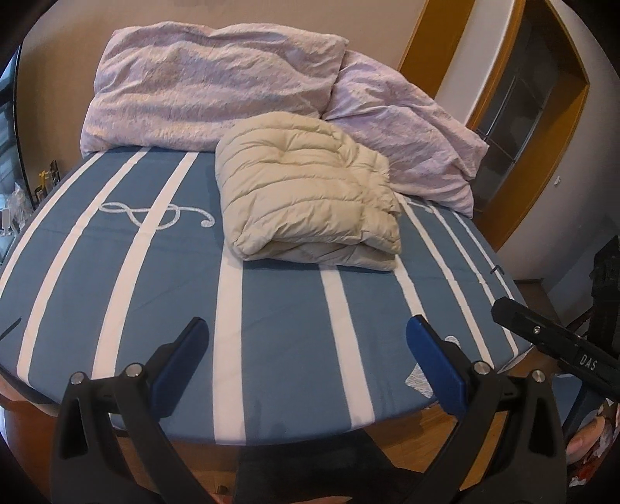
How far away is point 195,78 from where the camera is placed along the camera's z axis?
1.268ft

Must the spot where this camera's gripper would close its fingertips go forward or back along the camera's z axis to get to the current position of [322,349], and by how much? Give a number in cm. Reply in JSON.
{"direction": "forward", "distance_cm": 11.8}

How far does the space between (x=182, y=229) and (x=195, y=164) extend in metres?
0.20

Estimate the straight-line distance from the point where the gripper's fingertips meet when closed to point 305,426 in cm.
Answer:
14.0

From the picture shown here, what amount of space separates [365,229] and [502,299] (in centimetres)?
20.9

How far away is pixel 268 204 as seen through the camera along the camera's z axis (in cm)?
28.3

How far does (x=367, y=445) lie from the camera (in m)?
0.35

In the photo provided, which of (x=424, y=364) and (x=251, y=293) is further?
(x=251, y=293)

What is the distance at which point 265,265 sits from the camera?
12.10 inches

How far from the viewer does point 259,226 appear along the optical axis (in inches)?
10.91

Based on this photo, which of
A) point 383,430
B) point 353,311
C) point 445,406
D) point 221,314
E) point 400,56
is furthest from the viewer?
point 383,430

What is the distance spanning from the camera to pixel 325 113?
0.55 m

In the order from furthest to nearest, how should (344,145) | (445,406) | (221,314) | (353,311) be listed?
(344,145), (353,311), (221,314), (445,406)

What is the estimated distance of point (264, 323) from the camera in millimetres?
251

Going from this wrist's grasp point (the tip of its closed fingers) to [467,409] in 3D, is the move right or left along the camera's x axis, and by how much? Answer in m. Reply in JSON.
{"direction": "right", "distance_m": 0.051}

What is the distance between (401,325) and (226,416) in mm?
245

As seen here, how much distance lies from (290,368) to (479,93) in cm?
102.9

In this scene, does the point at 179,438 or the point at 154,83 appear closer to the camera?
the point at 179,438

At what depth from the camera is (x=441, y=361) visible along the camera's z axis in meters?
0.07

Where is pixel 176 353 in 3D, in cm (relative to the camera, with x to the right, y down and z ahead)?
(-5.0, 3.8, 7.4)

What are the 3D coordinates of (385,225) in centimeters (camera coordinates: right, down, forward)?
(10.9, -4.0, 33.0)

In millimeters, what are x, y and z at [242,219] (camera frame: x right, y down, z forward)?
(-82, -41, 288)

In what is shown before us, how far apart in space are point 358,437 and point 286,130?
1.960ft

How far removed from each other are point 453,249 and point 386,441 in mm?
809

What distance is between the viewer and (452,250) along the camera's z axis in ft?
1.64

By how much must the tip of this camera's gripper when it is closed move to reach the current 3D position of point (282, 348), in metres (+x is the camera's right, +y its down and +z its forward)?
(-0.027, 0.065, 0.106)

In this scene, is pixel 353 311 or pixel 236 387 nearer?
pixel 236 387
